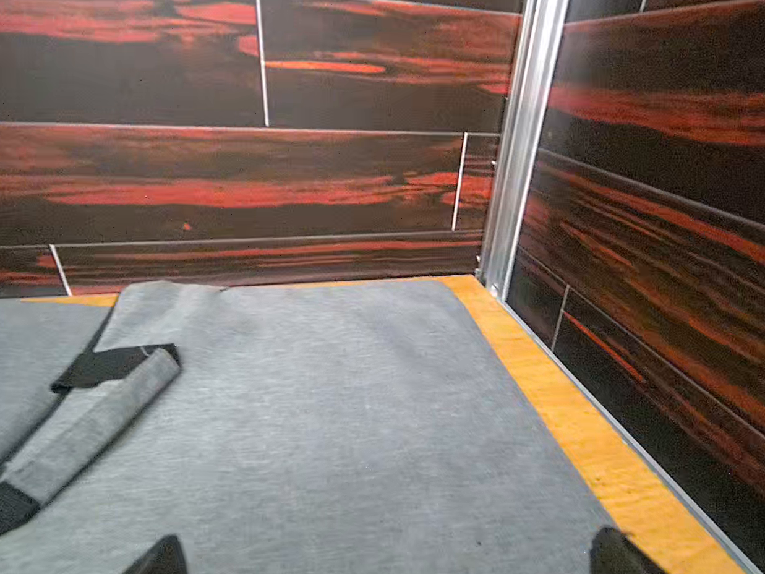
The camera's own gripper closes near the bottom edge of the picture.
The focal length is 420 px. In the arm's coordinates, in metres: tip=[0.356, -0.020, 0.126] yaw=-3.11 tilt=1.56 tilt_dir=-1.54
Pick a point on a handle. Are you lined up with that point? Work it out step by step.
Handle: at (100, 424)
Spot straight below the gripper: below the picture
Error right in the picture ~ -0.146 m
Error up in the picture ~ 0.117 m
Picture right, in the arm's axes = (cos(yaw), sin(yaw)) = (cos(-3.11), sin(-3.11)) = (-1.000, -0.032)
Picture up, in the arm's axes = (-sin(yaw), cos(yaw)) = (0.032, -1.000)
Move = error right * picture right + error up * picture up = -0.146 * (-1.000, -0.032) + 0.117 * (0.032, -1.000) = (0.150, -0.112) m
New position = tip + move = (0.356, -0.020) + (0.150, -0.112) = (0.506, -0.132) m
Length of the move = sqrt(0.150**2 + (-0.112)**2) = 0.187 m
Lined up (within 0.02 m)? 0.187 >= 0.02, so no
